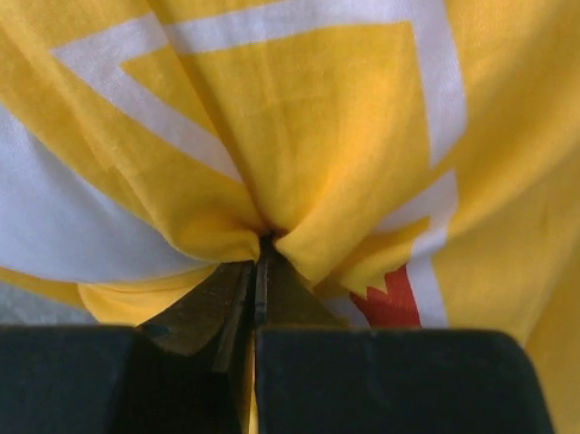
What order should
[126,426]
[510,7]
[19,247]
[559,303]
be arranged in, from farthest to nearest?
[559,303] → [19,247] → [510,7] → [126,426]

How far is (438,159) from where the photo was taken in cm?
9.7

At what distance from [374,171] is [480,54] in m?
0.029

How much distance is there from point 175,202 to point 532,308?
0.326 ft

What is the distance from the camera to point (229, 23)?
3.36 inches

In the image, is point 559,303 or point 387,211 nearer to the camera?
point 387,211

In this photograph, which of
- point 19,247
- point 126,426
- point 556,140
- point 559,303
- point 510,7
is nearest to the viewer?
point 126,426

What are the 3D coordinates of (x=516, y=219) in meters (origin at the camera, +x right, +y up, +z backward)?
(0.056, 0.000, -0.117)

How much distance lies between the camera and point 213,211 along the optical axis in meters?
0.110

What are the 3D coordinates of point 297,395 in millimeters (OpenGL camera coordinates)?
(0, -12, -32)

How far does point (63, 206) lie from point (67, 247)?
16mm

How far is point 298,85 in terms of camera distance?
9.3cm

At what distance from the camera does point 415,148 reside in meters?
0.094

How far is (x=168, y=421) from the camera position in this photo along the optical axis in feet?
0.152

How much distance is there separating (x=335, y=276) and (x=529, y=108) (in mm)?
59

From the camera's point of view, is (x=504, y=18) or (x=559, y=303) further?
(x=559, y=303)

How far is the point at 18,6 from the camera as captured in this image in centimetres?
8.1

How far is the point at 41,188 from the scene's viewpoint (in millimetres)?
106

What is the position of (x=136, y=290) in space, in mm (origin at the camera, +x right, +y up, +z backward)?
(-49, -23, -148)

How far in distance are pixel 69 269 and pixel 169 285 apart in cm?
2.8

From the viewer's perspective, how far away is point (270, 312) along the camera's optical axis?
8.6 centimetres

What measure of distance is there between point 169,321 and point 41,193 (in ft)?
0.168

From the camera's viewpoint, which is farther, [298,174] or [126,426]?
[298,174]
